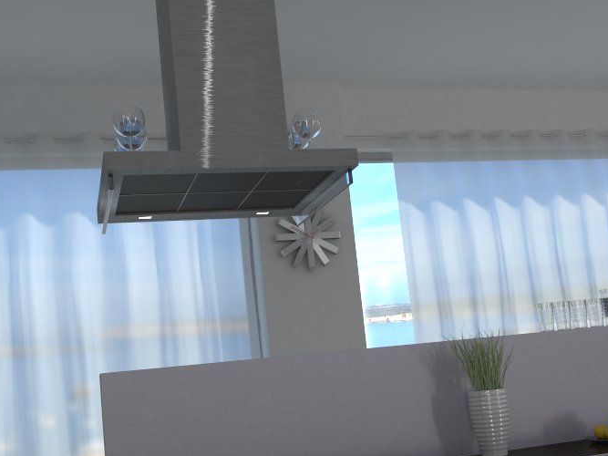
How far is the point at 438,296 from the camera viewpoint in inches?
250

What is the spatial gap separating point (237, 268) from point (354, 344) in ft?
3.41

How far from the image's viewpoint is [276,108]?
3.20 meters

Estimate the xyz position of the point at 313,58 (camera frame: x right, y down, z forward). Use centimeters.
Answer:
(7, -122, 594)

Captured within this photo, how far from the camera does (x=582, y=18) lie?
5694mm

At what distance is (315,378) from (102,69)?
11.8ft

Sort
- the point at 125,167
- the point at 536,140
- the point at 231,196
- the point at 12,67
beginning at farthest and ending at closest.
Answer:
1. the point at 536,140
2. the point at 12,67
3. the point at 231,196
4. the point at 125,167

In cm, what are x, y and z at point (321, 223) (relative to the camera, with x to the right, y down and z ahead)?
(13, -3, 610)

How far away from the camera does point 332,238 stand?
6148mm

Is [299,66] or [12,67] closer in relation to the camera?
[12,67]

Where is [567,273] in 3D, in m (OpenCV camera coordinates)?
(2.23, 0.38, 6.78)

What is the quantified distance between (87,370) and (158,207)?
92.8 inches

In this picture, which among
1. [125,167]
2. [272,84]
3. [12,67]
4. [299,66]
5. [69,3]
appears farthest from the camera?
[299,66]

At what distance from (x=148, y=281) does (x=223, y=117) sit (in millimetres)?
2872

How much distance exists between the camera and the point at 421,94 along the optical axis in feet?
22.3

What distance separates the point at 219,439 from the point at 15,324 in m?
3.13

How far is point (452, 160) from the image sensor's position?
664 cm

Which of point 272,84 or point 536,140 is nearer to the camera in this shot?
point 272,84

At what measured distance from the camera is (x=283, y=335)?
5895mm

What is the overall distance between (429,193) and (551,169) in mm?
1193

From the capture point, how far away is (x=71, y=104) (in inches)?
236

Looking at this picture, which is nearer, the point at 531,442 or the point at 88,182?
the point at 531,442

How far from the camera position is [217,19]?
3.21 meters
